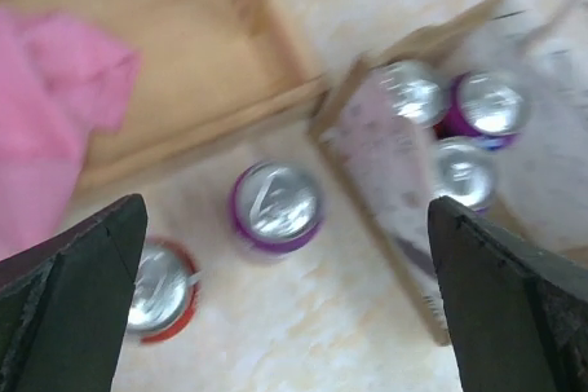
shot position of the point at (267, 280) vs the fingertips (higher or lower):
lower
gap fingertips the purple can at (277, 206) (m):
0.183
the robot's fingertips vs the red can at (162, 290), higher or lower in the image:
higher
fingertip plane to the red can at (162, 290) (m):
0.047
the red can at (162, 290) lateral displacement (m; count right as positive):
-0.075
